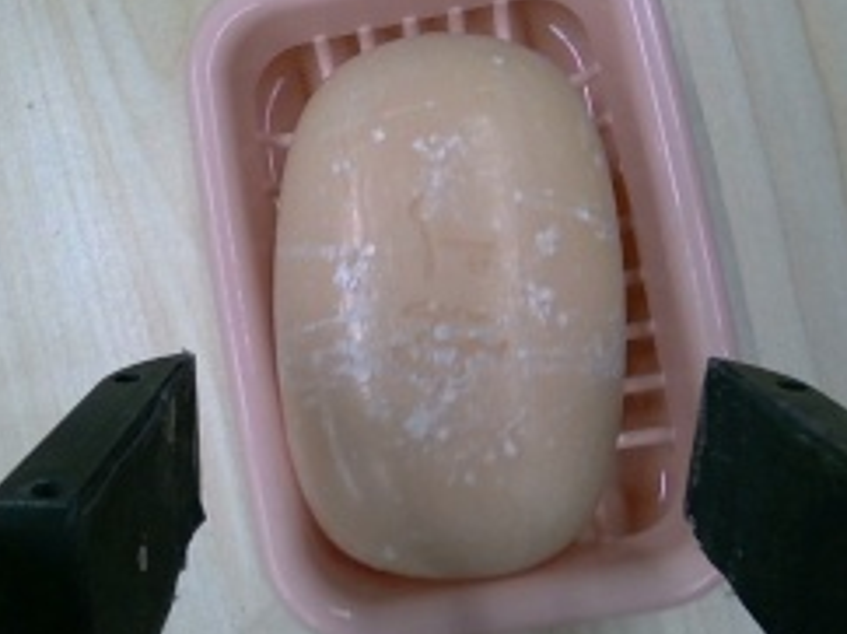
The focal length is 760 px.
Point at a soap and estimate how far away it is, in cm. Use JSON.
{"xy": [442, 302], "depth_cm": 11.7}
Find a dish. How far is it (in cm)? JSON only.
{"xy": [232, 190], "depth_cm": 13.2}
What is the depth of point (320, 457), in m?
0.12
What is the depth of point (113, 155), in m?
0.17
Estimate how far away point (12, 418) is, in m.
0.17
